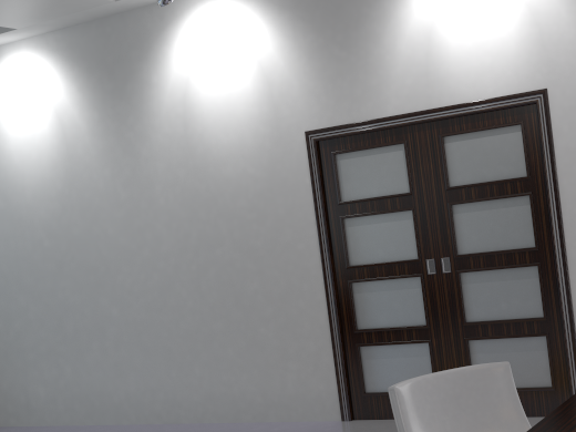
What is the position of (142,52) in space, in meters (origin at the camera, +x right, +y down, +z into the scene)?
(-1.10, -1.24, 7.66)

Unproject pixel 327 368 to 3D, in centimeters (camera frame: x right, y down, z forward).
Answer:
(28, 108, 695)

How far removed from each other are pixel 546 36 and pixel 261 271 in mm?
2634

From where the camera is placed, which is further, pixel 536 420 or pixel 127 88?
pixel 127 88

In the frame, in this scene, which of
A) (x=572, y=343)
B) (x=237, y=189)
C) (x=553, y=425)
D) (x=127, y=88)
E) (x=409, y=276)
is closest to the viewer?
(x=553, y=425)

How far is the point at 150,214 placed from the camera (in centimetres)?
771

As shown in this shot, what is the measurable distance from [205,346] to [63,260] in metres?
1.53

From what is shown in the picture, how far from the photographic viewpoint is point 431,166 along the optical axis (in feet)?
21.2

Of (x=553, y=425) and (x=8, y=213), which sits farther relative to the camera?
(x=8, y=213)

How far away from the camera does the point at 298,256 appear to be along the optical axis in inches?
276

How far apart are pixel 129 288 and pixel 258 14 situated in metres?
2.39

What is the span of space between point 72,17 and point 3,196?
5.76 feet

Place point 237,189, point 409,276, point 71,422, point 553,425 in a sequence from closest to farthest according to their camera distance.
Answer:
point 553,425
point 409,276
point 237,189
point 71,422

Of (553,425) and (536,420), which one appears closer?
(553,425)

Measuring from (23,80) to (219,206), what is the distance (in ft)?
7.17

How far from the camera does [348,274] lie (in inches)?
269

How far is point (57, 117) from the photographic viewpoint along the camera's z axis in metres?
8.16

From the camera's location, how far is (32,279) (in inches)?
332

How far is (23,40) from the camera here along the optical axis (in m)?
8.31

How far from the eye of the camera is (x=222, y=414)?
746cm

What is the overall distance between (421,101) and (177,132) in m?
2.02

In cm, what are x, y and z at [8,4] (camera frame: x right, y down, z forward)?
(-195, -147, 715)

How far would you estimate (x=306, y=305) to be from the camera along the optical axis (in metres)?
7.01
